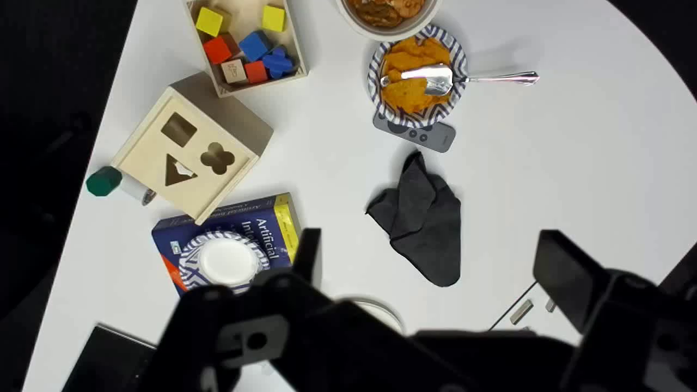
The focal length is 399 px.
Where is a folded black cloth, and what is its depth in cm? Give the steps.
Location: (427, 228)
Edge pixels: (395, 250), (457, 198)
Size in the image = √((457 - 395)² + (250 - 198)²) = 81 px
Real size ≈ 14.6 cm
Depth = focal length × real size / size in the image = 399 × 14.6 / 81 = 71.9 cm
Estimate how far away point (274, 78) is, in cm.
59.1
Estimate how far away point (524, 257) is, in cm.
78.7
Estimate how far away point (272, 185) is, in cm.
69.9
